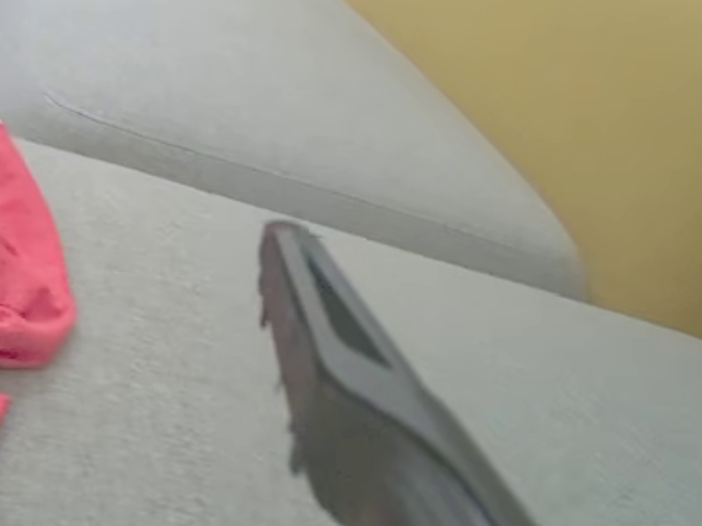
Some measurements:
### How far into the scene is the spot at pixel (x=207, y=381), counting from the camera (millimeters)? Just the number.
346

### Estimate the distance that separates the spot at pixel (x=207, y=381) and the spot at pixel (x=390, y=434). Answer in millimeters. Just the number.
273

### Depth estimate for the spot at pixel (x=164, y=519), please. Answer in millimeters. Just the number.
278

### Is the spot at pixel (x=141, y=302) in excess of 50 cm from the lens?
No.

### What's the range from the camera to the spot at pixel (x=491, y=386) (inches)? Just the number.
18

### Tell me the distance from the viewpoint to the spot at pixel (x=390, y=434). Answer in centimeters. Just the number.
8

